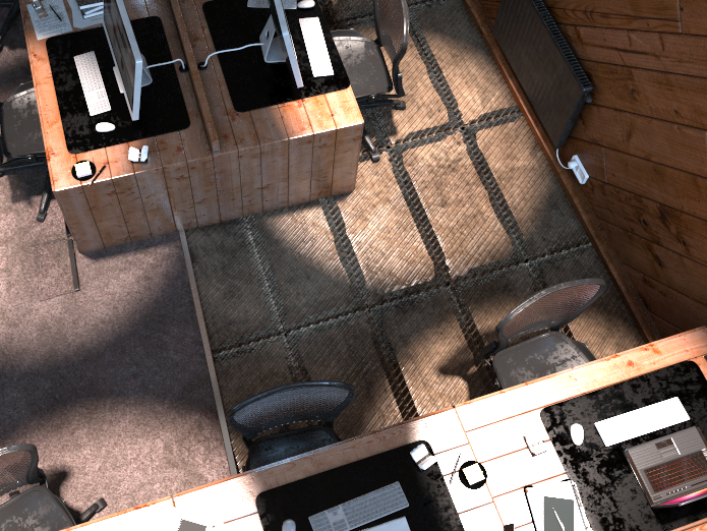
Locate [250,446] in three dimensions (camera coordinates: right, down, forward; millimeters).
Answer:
(-506, 886, 4446)

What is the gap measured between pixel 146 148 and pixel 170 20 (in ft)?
3.10

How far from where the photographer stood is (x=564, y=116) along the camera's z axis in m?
5.46

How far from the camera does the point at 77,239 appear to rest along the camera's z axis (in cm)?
519

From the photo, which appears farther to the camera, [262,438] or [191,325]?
[191,325]

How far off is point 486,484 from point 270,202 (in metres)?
2.21

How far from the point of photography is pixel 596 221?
5.61 meters

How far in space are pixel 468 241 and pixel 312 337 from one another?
1.15 metres

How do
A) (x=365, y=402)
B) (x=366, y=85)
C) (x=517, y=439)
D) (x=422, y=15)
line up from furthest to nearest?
(x=422, y=15) > (x=366, y=85) > (x=365, y=402) > (x=517, y=439)

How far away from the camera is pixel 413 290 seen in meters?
5.42

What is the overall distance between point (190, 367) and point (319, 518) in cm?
141

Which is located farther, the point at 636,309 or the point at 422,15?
the point at 422,15

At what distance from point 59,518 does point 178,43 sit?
2700 mm

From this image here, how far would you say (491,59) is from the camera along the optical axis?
6.24 m

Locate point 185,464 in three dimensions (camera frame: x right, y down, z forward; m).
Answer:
(-0.90, 1.07, 4.85)

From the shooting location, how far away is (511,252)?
5.58 meters

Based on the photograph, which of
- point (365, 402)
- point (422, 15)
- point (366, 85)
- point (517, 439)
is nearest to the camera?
point (517, 439)

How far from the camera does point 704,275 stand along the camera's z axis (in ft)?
15.5

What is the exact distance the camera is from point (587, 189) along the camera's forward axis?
5629 millimetres

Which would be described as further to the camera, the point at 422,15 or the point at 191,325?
the point at 422,15

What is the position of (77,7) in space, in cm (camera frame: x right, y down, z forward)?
(-165, -154, 526)

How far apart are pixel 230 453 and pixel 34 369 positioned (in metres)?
1.22

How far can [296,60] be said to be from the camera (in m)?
4.85
